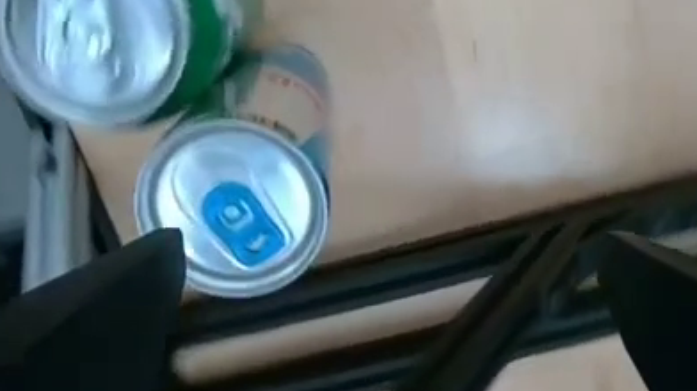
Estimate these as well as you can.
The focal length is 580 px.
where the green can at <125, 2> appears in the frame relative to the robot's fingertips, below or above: above
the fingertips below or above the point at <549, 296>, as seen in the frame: above
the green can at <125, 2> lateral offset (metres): left 0.064
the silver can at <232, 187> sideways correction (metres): left 0.039
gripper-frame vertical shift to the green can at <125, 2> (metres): up 0.039
